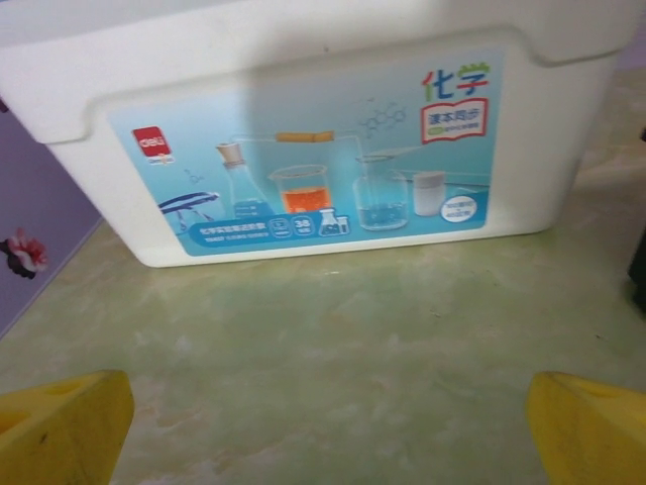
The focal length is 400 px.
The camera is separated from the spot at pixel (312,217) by 8.8 in.
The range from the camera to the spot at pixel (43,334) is 9.7 in.
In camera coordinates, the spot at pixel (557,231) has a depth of 9.1 in.
